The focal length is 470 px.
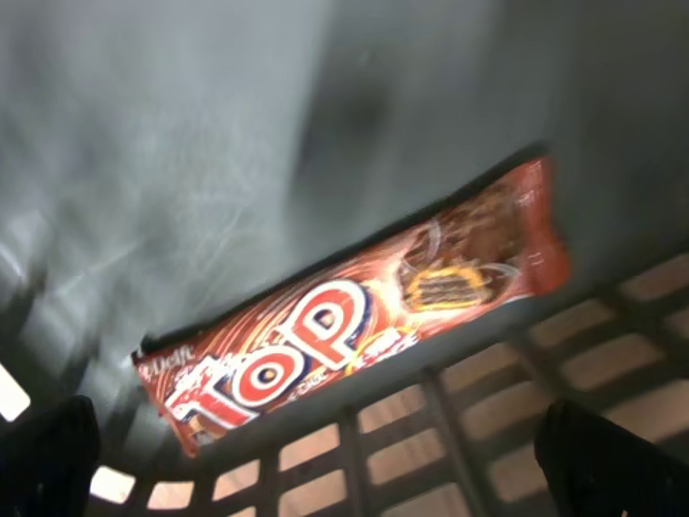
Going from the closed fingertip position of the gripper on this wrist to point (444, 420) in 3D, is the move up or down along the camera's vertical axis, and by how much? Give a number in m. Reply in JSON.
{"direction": "down", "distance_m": 0.022}

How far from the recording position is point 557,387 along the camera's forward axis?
15.4 centimetres

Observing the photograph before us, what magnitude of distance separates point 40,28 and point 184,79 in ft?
0.169

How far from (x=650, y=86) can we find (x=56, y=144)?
0.213m

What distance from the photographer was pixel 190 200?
0.175 m

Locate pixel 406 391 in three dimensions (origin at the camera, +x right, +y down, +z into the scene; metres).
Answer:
(0.024, 0.052, 0.183)

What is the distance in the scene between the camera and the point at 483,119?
170 millimetres

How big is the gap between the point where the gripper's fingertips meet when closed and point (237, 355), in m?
0.084

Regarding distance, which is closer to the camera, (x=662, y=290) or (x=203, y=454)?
(x=662, y=290)

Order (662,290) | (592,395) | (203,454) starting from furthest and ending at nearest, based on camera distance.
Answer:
1. (203,454)
2. (662,290)
3. (592,395)

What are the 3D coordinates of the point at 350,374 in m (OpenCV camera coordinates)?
(0.002, 0.046, 0.186)

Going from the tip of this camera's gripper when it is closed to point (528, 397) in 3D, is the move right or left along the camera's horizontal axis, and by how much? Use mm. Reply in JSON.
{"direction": "right", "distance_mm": 67}

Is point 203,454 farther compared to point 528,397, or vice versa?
point 203,454

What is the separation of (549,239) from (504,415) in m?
0.065

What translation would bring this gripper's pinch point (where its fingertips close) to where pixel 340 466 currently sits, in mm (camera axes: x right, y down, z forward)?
(6, 41, 73)

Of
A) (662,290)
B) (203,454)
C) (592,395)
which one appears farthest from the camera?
(203,454)

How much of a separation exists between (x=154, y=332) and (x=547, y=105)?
0.570ft

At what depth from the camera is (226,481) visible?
0.186 meters

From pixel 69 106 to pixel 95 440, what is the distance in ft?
0.411

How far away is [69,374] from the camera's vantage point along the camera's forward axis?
0.189 m

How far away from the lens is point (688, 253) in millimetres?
174

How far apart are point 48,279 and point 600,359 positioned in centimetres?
20.5

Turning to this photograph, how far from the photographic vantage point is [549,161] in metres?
0.172

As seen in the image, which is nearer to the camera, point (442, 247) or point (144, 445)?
point (442, 247)

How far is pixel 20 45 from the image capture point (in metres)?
0.155

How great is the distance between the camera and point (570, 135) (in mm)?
170

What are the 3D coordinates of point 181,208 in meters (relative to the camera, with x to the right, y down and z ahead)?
(-0.063, -0.019, 0.176)
